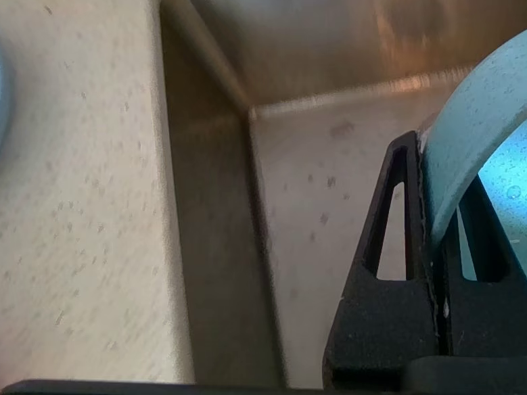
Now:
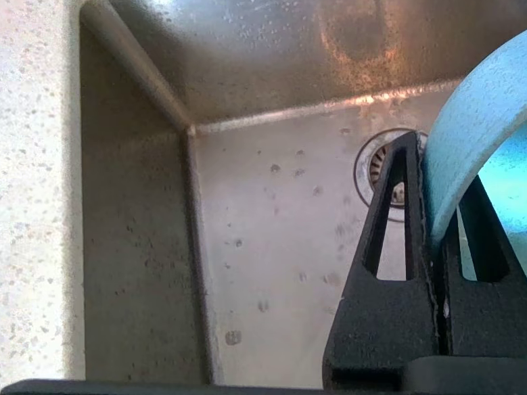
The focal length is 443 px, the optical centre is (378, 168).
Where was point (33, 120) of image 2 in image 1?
[127, 114]
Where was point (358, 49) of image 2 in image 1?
[420, 32]
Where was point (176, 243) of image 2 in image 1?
[245, 226]
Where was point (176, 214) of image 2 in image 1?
[243, 198]
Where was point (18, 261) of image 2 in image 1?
[125, 251]
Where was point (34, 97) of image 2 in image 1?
[125, 91]
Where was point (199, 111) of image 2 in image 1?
[260, 96]
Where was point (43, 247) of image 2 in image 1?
[146, 238]
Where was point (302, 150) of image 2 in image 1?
[359, 133]
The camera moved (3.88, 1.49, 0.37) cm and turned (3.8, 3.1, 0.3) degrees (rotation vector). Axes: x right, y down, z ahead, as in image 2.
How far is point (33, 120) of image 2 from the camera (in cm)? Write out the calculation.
In image 1: (127, 114)
Lens distortion: small
With the camera's turn undone = (127, 114) rotated by (-3.8, -3.1, -0.3) degrees = (96, 144)
Parallax in x = 96 − 33 = 63 px
Pixels from centre = 96 − 378 = -282 px
Depth = (focal length × move right − pixels from centre × move ahead) ÷ parallax = (443 × 3.88 − (-282) × 0.37) ÷ 63 = (1718.84 − (-104.34)) ÷ 63 = 1823.18 ÷ 63 = 28.9 cm
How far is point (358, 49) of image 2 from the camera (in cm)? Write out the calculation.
In image 1: (420, 32)
Lens distortion: small
With the camera's turn undone = (420, 32) rotated by (-3.8, -3.1, -0.3) degrees = (395, 64)
Parallax in x = 395 − 358 = 37 px
Pixels from centre = 395 − 378 = 17 px
Depth = (focal length × move right − pixels from centre × move ahead) ÷ parallax = (443 × 3.88 − 17 × 0.37) ÷ 37 = (1718.84 − 6.29) ÷ 37 = 1712.55 ÷ 37 = 46.3 cm
